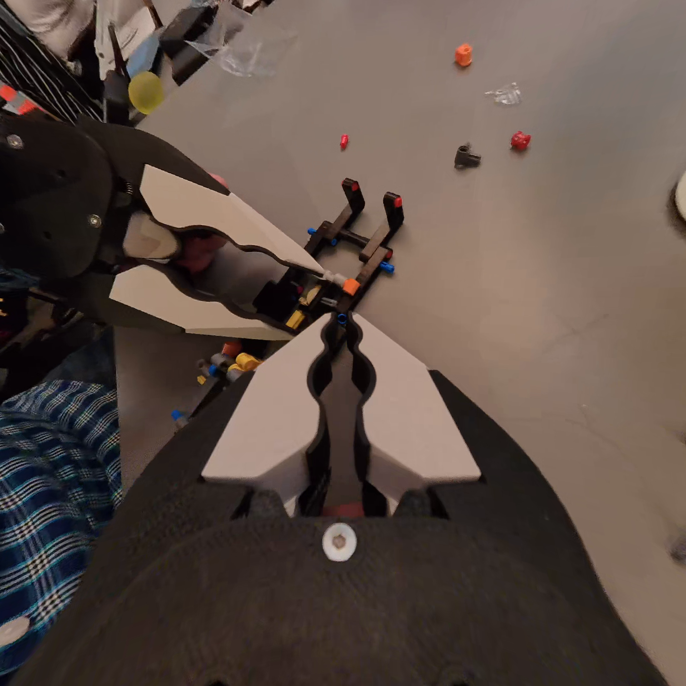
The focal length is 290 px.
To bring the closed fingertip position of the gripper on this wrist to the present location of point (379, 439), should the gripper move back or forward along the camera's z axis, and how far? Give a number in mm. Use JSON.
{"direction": "back", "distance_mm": 80}

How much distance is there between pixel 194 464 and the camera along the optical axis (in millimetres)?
66

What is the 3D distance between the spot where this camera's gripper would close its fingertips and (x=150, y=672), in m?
0.131

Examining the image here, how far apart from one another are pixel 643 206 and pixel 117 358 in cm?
37.4

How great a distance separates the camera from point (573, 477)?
0.380ft

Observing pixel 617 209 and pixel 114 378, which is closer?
pixel 617 209

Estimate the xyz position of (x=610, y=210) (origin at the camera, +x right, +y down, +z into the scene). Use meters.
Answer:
(0.134, -0.066, 0.144)

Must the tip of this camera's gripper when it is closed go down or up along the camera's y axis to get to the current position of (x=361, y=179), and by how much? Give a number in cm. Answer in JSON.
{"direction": "up", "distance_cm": 10.9}

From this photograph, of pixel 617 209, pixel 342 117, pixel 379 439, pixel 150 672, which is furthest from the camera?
pixel 342 117

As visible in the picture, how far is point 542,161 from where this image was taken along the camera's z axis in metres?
0.167

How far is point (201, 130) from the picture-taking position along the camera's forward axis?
1.129 ft

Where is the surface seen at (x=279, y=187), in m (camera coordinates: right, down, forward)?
(-0.056, -0.136, 0.252)

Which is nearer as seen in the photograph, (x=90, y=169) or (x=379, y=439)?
(x=379, y=439)

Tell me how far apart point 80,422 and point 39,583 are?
137mm

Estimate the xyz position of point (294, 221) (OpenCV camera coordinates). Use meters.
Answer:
(-0.039, -0.097, 0.230)

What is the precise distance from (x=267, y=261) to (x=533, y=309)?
0.181 metres

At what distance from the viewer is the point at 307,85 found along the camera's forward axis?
0.948 ft

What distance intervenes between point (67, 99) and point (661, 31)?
2165 millimetres

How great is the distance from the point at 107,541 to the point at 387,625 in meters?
0.051

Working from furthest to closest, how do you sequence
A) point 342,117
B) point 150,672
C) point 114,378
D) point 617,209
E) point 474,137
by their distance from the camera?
point 114,378 > point 342,117 > point 474,137 > point 617,209 > point 150,672

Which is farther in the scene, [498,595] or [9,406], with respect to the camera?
[9,406]

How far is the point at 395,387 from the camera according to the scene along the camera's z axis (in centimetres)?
8.8

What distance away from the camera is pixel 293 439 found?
0.235ft

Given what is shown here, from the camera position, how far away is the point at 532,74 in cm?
18.9

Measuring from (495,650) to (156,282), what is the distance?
18.2 cm

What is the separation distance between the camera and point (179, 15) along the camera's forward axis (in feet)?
1.648

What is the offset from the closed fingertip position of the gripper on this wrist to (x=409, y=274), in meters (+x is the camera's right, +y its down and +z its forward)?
(0.040, -0.027, 0.023)
